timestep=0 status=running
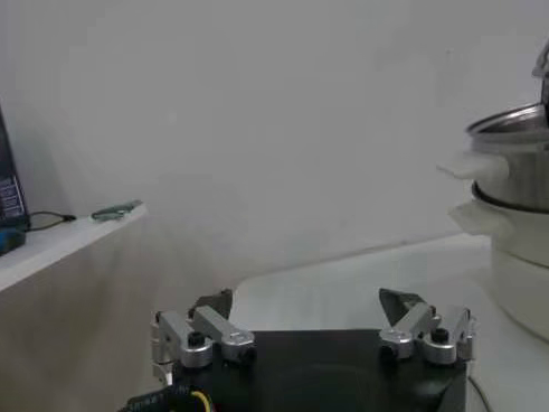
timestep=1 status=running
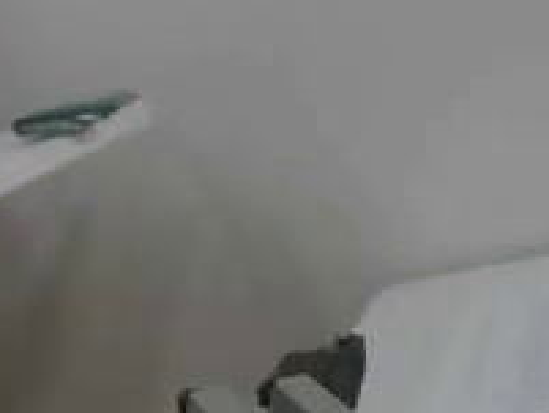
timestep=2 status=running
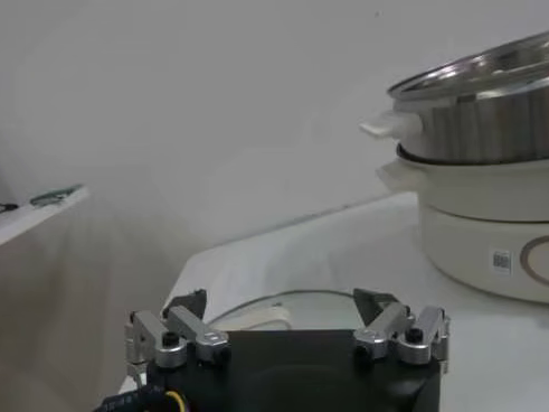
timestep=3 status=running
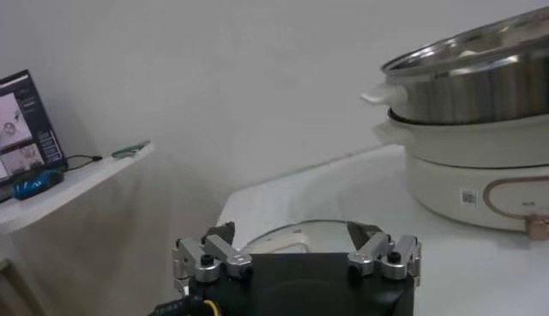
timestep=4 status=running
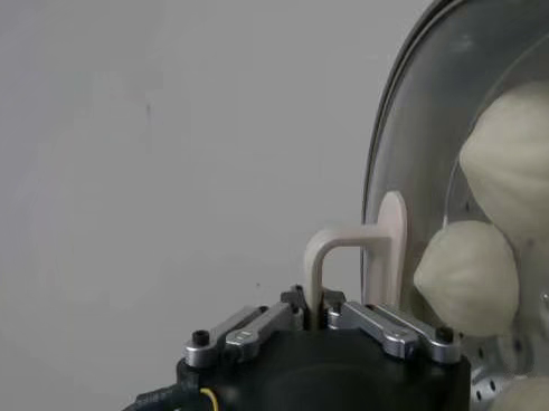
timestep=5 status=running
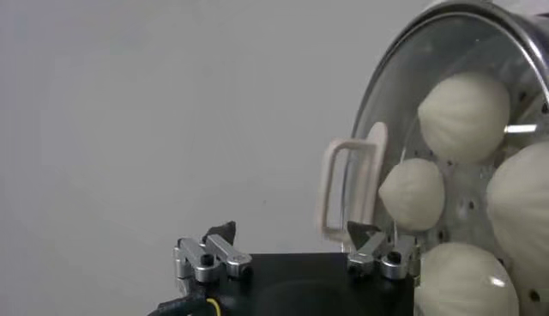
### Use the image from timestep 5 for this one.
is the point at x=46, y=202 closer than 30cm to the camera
no

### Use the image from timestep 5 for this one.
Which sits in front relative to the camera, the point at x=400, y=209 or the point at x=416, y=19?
point at x=416, y=19

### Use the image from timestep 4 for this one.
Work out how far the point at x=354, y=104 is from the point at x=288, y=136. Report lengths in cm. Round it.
9

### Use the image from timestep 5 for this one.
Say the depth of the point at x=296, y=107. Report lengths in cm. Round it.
54

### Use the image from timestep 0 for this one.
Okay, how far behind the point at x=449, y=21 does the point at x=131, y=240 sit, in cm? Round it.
18

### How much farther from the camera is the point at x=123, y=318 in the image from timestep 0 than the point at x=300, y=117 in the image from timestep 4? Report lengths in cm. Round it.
37

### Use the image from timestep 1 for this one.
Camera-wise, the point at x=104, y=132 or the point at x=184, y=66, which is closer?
point at x=104, y=132

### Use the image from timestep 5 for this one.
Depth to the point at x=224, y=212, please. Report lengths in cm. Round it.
54

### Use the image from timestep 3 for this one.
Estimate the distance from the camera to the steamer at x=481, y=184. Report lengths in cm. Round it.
33

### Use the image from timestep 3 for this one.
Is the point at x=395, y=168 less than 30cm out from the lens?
no

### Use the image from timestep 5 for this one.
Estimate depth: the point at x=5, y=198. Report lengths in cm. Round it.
55

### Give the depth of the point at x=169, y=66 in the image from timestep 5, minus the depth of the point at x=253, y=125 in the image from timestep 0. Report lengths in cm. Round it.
-17

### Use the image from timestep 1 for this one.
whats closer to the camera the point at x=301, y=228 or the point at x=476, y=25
point at x=476, y=25

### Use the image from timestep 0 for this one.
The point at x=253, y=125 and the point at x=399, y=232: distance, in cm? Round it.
35

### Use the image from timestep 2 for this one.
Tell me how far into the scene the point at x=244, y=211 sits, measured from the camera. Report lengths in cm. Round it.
76

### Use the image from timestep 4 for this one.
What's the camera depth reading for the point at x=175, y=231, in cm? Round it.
49

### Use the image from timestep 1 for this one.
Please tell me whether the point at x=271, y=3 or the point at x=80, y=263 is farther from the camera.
point at x=80, y=263

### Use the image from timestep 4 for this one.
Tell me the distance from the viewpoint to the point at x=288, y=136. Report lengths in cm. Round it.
47

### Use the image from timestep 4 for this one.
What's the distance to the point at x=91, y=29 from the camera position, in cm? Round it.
47

